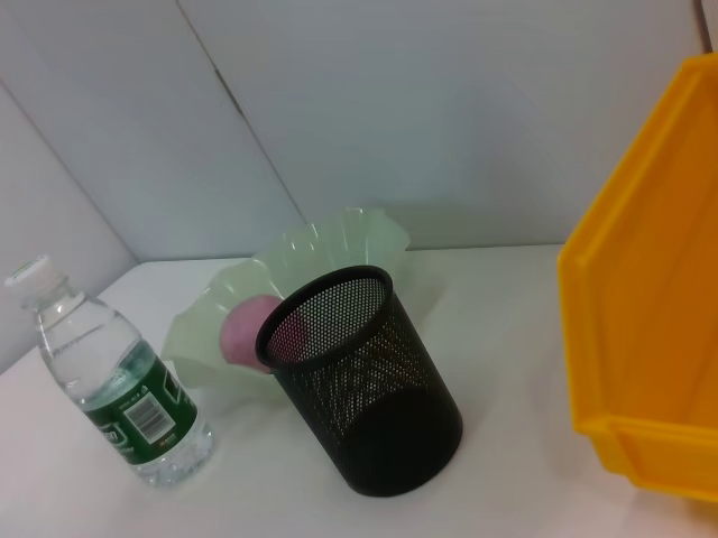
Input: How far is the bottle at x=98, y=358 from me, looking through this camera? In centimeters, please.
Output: 43.6
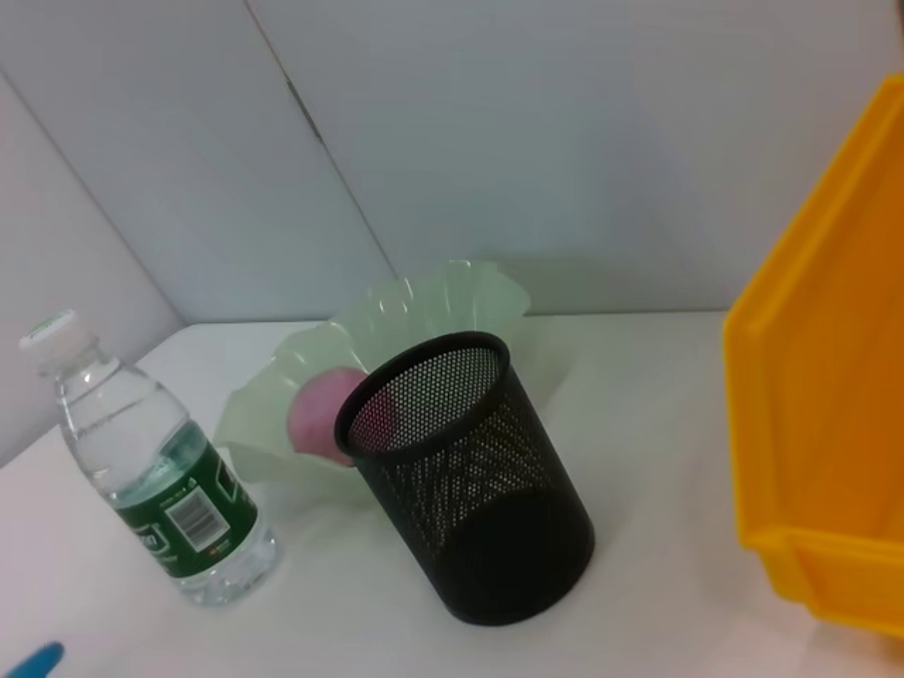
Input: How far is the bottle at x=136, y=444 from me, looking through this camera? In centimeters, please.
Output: 43.5
